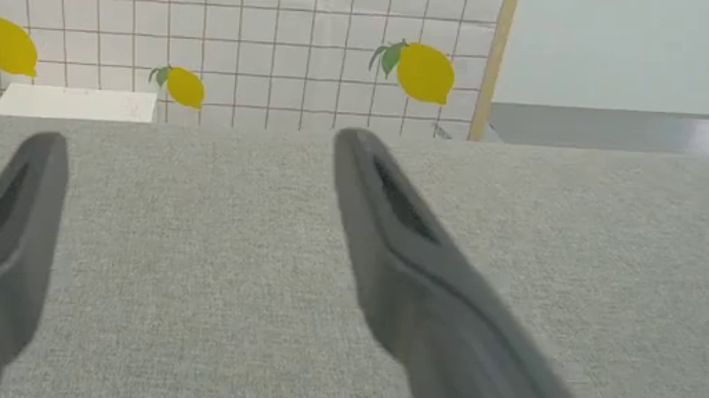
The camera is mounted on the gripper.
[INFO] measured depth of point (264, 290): 311 millimeters.
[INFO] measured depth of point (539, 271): 362 millimeters.
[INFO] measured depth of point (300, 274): 324 millimeters.
